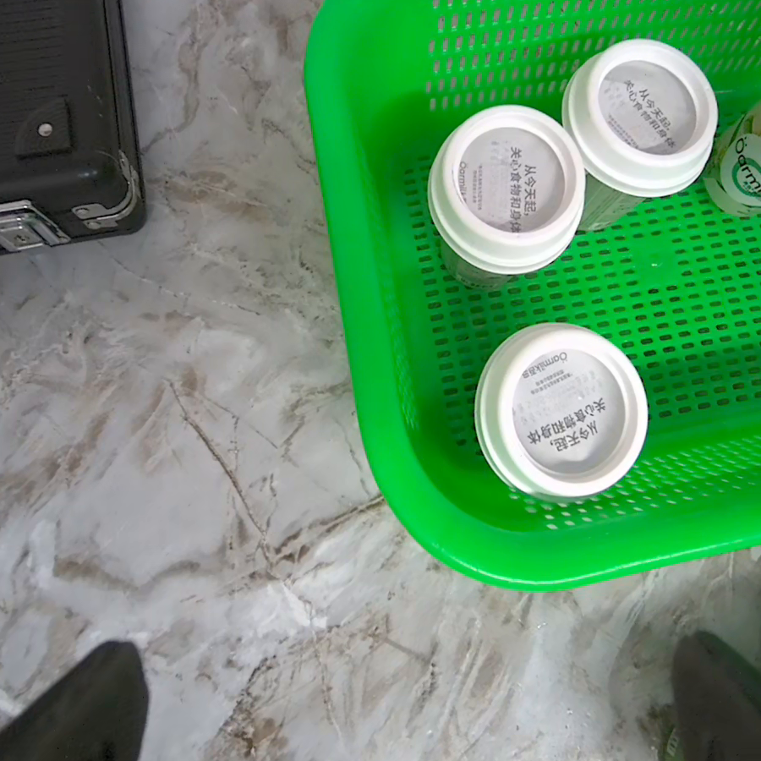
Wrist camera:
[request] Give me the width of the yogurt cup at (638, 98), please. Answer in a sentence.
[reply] The yogurt cup at (638, 98) has a width of 6.5cm.
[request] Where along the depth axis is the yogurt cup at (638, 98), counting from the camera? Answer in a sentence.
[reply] The yogurt cup at (638, 98) is at a depth of 26.8cm.
